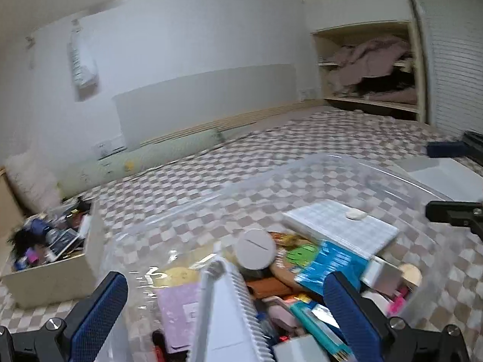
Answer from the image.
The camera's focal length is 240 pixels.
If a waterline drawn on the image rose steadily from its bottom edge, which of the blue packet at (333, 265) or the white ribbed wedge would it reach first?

the white ribbed wedge

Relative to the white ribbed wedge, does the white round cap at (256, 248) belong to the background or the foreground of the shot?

the background

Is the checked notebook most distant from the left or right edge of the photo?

left

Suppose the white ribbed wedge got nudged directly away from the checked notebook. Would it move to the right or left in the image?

left

